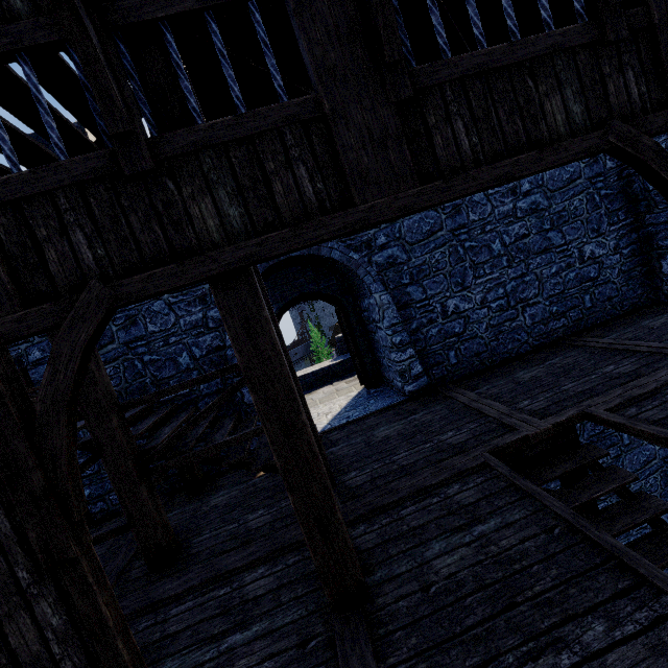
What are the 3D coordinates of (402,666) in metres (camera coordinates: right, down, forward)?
(0.48, 2.31, 2.32)

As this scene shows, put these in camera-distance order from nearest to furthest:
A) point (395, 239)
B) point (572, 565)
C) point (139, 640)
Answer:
point (572, 565) < point (139, 640) < point (395, 239)

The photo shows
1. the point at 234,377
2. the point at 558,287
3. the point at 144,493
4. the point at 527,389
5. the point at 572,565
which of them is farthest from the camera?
the point at 558,287

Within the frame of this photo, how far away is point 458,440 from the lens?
493 cm

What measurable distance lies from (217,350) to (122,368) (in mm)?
1808

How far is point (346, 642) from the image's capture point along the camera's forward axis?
258 centimetres

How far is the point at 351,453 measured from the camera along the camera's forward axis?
18.7ft

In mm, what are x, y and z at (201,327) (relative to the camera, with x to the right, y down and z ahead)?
(-2614, -134, 6613)

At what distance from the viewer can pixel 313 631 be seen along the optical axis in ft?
9.16

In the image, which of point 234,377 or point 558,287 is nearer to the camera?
point 234,377

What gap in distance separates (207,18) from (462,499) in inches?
194

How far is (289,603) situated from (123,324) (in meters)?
5.60

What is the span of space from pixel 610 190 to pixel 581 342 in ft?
12.3

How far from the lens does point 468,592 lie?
8.79 ft

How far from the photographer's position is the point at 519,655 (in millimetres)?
2158

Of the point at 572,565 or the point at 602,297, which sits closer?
the point at 572,565

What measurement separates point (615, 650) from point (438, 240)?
6516mm

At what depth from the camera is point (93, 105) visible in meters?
2.34

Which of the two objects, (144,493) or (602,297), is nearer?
(144,493)

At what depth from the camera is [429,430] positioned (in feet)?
18.3

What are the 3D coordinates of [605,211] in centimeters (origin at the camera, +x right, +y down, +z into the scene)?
(626, -282, 769)

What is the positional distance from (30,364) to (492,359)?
9.30 m

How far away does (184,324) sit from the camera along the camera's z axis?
259 inches
